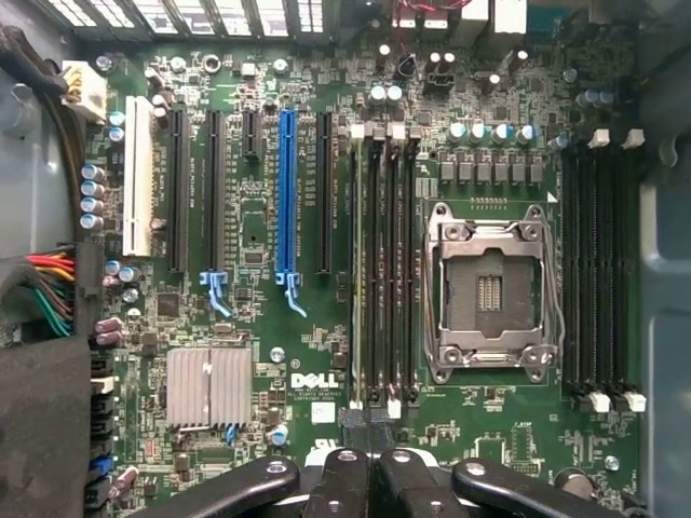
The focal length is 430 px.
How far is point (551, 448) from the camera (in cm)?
24.9
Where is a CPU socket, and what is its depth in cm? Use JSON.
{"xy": [488, 301], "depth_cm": 24.7}
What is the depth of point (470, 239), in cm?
24.3
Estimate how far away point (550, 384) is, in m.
0.25
